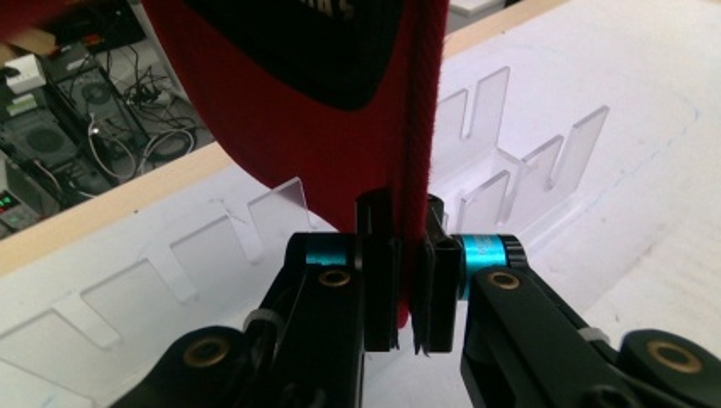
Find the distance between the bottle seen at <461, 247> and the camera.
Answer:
bottle not found
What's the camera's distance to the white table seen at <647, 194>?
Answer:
23.5 centimetres
